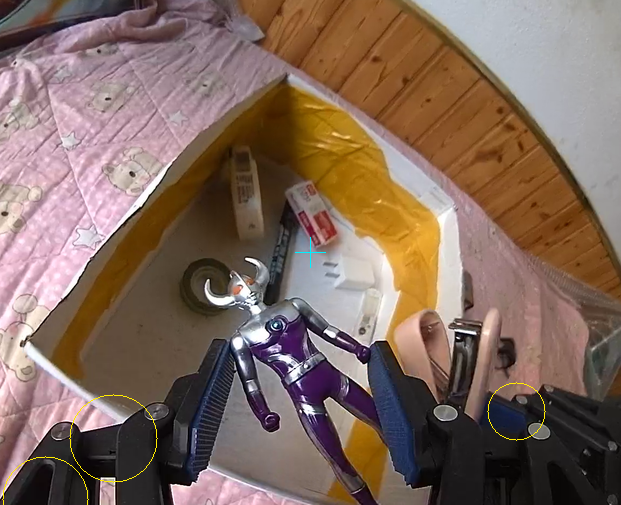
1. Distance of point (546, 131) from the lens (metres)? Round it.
0.51 m
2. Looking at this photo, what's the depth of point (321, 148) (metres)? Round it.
0.34 m
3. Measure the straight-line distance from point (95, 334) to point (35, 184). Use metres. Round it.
0.16 m
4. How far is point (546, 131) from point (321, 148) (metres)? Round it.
0.51 m
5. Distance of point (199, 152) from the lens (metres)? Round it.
0.21 m
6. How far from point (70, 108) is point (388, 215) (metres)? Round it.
0.39 m
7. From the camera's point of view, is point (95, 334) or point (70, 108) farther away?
point (70, 108)
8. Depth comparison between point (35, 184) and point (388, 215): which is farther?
point (388, 215)
